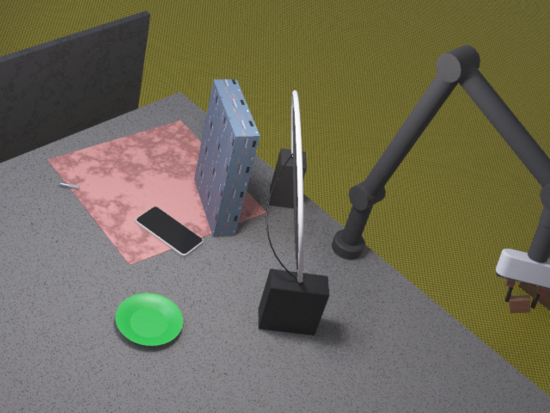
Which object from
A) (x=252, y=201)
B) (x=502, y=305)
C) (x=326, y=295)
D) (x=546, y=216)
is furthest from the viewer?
(x=502, y=305)

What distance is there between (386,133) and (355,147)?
198mm

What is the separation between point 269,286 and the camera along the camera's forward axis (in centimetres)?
194.9

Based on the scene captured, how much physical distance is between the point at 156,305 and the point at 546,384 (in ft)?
5.622

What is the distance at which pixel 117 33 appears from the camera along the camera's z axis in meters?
2.520

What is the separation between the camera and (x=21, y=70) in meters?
2.344

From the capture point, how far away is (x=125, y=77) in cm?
265.9

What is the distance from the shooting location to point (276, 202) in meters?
2.316

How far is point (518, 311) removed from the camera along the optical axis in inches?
75.53

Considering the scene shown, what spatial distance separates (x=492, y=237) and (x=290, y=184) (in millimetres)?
1636

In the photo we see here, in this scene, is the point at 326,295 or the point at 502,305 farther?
the point at 502,305

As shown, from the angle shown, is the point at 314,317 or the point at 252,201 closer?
the point at 314,317

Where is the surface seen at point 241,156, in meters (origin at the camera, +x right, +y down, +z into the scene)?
(-0.075, -0.111, 2.036)

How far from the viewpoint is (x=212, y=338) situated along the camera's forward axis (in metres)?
1.980

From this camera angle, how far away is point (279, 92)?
409.0cm

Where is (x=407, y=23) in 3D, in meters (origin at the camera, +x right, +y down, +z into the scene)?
(0.686, -0.944, 4.765)

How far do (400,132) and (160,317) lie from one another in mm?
651
